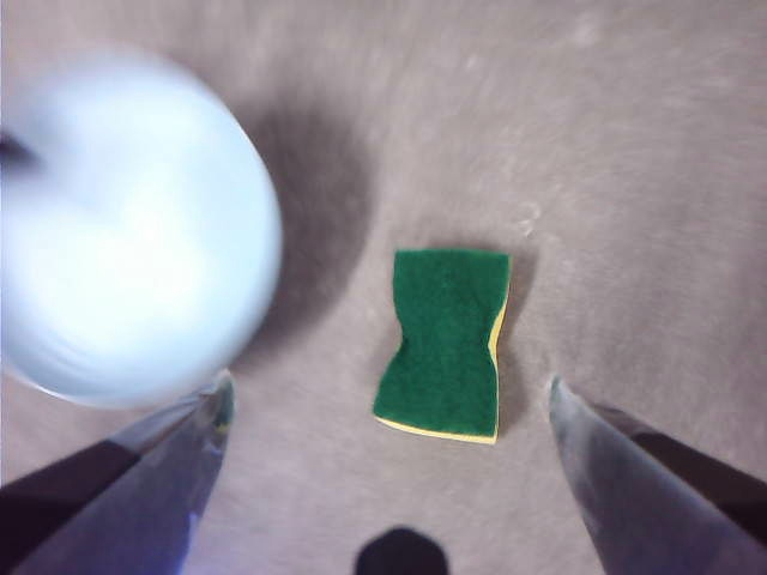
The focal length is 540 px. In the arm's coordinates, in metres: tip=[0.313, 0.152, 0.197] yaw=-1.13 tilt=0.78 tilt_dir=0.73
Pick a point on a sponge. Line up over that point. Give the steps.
Sponge: pixel (438, 392)
Spot straight below the gripper: (478, 450)
Offset right in the image ≈ -0.016 m
Offset up in the image ≈ 0.027 m
Image right, in the arm's axes = (cos(yaw), sin(yaw)) = (cos(-1.13), sin(-1.13)) = (0.427, -0.904)
Image up, in the arm's axes = (-sin(yaw), cos(yaw)) = (0.904, 0.427)
Move = offset right × image right + offset up × image up = -0.016 × (0.427, -0.904) + 0.027 × (0.904, 0.427) = (0.018, 0.026) m
Goal = tip + move = (0.313, 0.152) + (0.018, 0.026) = (0.331, 0.178) m
Distance to move = √(0.018² + 0.026²) = 0.032 m
Lined up already (within 0.02 m)? 0.032 ≥ 0.02, so no
